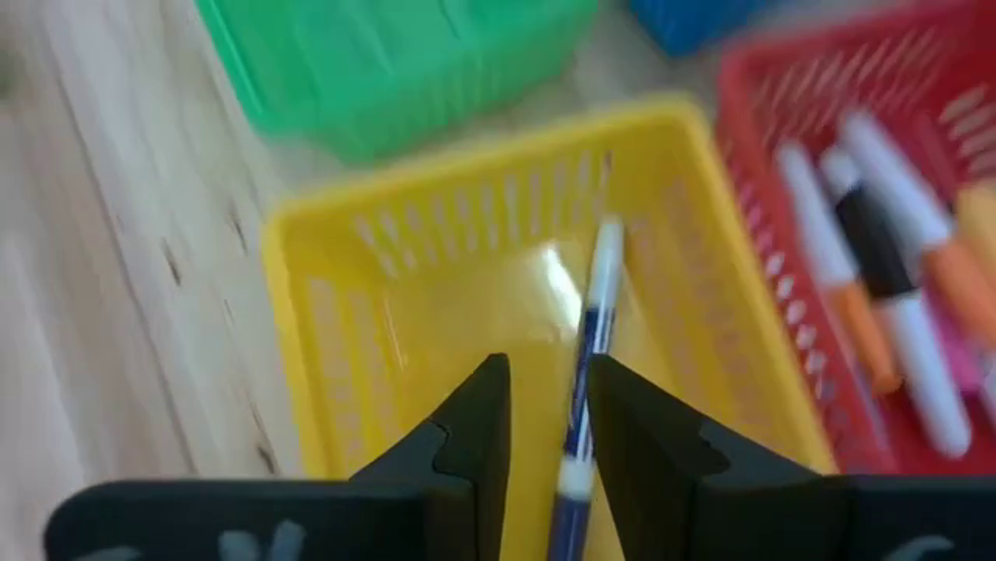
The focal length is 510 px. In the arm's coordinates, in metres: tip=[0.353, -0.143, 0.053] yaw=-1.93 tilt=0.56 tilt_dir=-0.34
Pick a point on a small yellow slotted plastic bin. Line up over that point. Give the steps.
Small yellow slotted plastic bin: pixel (529, 296)
Spot straight below the gripper: (534, 376)
Gap right in the image ≈ 0.000 m
Gap up in the image ≈ 0.027 m
Image right, in the arm's axes = (cos(yaw), sin(yaw)) = (cos(-1.93), sin(-1.93)) = (-0.352, -0.936)
Image up, in the arm's axes = (-sin(yaw), cos(yaw)) = (0.936, -0.352)
Move = gap right · image right + gap up · image up = 0.000 · (-0.352, -0.936) + 0.027 · (0.936, -0.352) = (0.025, -0.010) m
Goal = tip + move = (0.353, -0.143) + (0.025, -0.010) = (0.378, -0.153) m
Length of the move = √(0.025² + (-0.010)²) = 0.027 m
Lined up before the move (within 0.02 m)? 0.027 ≥ 0.02, so no
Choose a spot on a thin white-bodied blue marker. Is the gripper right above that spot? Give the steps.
Thin white-bodied blue marker: pixel (595, 331)
Spot straight below the gripper: (534, 376)
Gap right in the image ≈ 0.019 m
Gap up in the image ≈ 0.014 m
Image right, in the arm's axes = (cos(yaw), sin(yaw)) = (cos(-1.93), sin(-1.93)) = (-0.352, -0.936)
Image up, in the arm's axes = (-sin(yaw), cos(yaw)) = (0.936, -0.352)
Move = gap right · image right + gap up · image up = 0.019 · (-0.352, -0.936) + 0.014 · (0.936, -0.352) = (0.006, -0.023) m
Goal = tip + move = (0.353, -0.143) + (0.006, -0.023) = (0.359, -0.166) m
Length of the move = √(0.006² + (-0.023)²) = 0.024 m
Lined up (within 0.02 m)? 0.024 ≥ 0.02, so no
